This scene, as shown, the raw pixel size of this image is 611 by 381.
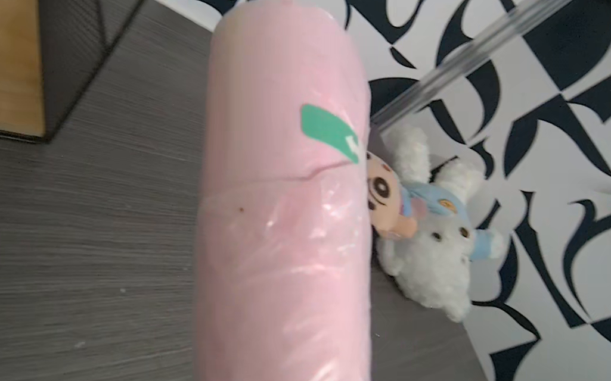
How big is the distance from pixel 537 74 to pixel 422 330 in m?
0.490

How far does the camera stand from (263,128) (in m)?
0.083

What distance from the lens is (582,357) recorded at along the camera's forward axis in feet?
2.153

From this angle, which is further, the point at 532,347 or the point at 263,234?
the point at 532,347

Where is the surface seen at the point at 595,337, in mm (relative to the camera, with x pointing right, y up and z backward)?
(440, -211, -651)

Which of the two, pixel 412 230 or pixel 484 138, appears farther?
pixel 484 138

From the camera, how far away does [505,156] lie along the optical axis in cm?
76.9

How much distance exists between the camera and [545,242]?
0.709 metres

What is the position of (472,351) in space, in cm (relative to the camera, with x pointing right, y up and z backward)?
(27.0, -24.7, -68.0)

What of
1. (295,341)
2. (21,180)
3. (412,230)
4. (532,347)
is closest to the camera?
(295,341)

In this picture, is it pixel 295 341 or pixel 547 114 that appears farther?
pixel 547 114

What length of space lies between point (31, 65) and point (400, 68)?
0.684 metres

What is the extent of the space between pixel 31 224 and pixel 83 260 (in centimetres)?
3.7

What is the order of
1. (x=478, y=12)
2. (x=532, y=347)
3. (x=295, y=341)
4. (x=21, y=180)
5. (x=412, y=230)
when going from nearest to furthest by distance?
(x=295, y=341) → (x=21, y=180) → (x=412, y=230) → (x=532, y=347) → (x=478, y=12)

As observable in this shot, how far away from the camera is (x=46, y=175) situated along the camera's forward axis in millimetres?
258

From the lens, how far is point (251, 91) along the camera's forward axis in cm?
8.7

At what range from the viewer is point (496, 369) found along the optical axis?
0.726 m

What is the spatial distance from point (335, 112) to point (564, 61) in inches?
31.64

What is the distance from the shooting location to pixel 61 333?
221mm

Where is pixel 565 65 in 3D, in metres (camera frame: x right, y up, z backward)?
(0.447, 0.203, -0.732)

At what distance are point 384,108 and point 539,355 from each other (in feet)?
1.722

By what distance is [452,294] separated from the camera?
1.805 ft

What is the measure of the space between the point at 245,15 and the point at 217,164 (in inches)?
1.56
